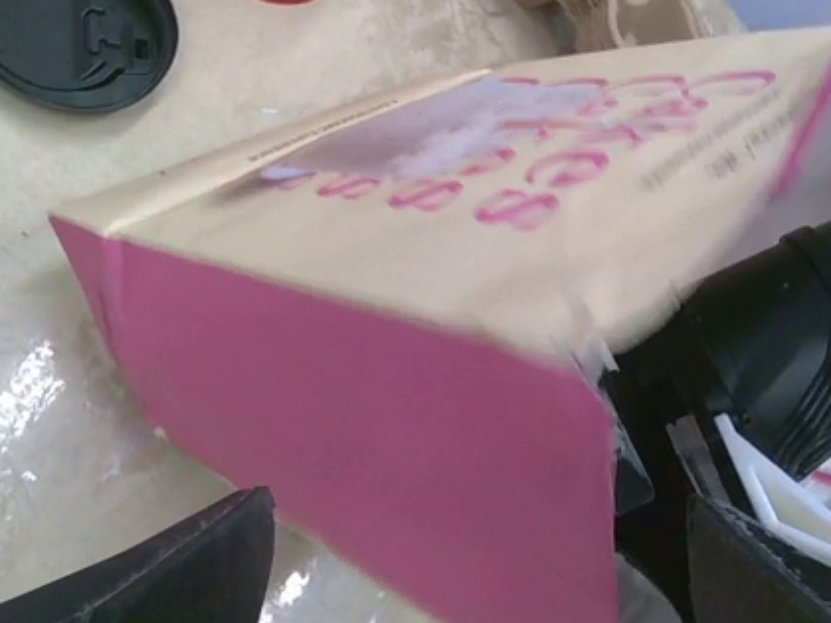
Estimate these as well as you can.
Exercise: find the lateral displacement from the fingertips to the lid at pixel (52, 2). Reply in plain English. Just about 20.7cm to the left.
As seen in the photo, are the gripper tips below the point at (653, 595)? No.
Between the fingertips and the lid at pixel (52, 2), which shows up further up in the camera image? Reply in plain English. In the camera image, the lid at pixel (52, 2) appears further up.
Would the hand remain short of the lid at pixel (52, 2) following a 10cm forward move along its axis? yes
